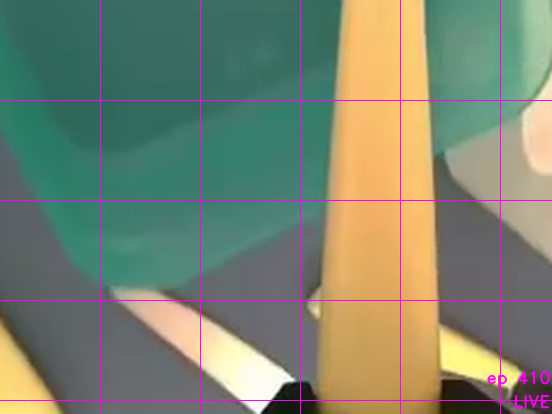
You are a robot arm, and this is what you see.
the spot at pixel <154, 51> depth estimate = 220 mm.
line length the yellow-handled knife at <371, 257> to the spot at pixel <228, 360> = 168 mm.
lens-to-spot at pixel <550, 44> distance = 184 mm.
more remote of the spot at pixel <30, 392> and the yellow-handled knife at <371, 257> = The spot at pixel <30, 392>.
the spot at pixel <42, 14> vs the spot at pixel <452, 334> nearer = The spot at pixel <42, 14>.
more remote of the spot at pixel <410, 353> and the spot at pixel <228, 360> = The spot at pixel <228, 360>.
